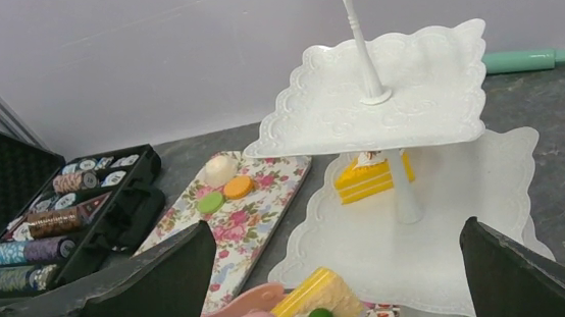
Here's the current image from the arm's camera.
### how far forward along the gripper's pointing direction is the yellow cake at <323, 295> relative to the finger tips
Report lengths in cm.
Along the gripper's pointing direction, the yellow cake at <323, 295> lies ahead of the fingertips by 2.0 centimeters.

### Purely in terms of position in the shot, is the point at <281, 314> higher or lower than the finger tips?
In the shot, the point at <281, 314> appears lower than the finger tips.

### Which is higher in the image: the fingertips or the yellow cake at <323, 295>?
In the image, the fingertips appear higher than the yellow cake at <323, 295>.

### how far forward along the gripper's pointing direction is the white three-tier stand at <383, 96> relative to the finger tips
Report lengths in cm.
Along the gripper's pointing direction, the white three-tier stand at <383, 96> lies ahead of the fingertips by 15.5 centimeters.

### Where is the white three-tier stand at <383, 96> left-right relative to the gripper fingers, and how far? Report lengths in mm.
The side offset from the fingertips to the white three-tier stand at <383, 96> works out to 31 millimeters right.

